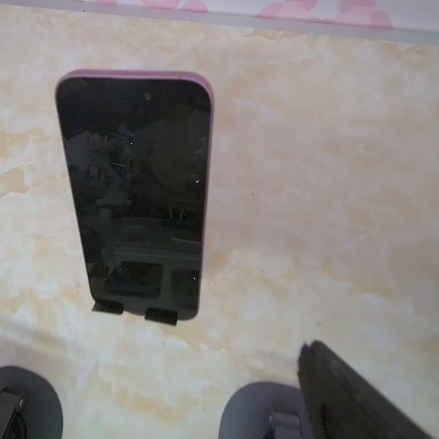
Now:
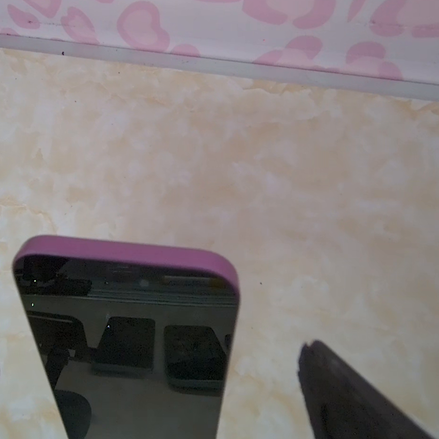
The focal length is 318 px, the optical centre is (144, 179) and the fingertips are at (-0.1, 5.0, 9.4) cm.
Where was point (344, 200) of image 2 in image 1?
[330, 127]
